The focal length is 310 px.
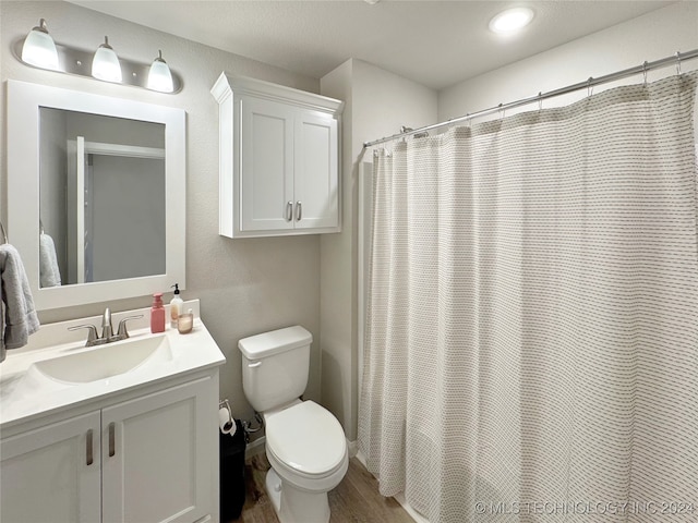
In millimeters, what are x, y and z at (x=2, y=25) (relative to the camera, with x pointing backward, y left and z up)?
(-1267, 1412, 963)

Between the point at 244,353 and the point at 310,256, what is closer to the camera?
the point at 244,353

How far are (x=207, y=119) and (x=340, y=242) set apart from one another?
1045 mm

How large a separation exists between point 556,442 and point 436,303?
688 mm

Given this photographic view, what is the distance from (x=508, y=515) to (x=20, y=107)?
2647 millimetres

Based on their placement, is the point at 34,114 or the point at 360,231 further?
the point at 360,231

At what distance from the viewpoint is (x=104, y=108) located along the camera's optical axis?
1454mm

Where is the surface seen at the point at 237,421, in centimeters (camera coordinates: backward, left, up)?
(-183, 66, -94)

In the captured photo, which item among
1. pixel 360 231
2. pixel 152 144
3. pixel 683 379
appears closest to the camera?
pixel 683 379

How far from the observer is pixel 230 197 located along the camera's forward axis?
1.64 meters

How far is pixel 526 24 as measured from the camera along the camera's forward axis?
1554 millimetres

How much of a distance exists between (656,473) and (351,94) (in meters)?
2.10

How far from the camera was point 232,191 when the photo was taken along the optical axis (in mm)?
1613

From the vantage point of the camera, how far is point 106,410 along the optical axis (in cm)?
108

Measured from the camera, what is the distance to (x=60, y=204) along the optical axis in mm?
1394

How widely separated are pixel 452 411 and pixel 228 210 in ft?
4.93

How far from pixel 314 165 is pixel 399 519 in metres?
1.97

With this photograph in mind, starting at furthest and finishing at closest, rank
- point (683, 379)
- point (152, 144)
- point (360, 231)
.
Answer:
point (360, 231) → point (152, 144) → point (683, 379)

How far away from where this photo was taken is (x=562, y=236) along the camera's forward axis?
111 cm

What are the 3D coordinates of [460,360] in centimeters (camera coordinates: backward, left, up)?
(-142, -51, -45)

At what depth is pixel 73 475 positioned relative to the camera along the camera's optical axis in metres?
1.05

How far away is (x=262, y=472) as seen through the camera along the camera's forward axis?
1.89 meters
